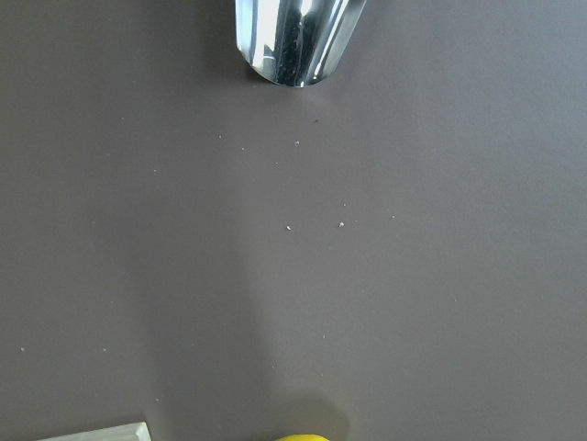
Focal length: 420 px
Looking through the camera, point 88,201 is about 31.9 cm away.
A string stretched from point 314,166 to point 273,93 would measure 6.0 cm.
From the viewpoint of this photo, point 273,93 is 30.6 cm away.
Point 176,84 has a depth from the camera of 30.7 cm.
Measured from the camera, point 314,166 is 31.2 cm away.
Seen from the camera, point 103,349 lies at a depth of 33.4 cm.
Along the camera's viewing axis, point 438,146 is 30.8 cm out.
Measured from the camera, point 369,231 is 31.7 cm away.
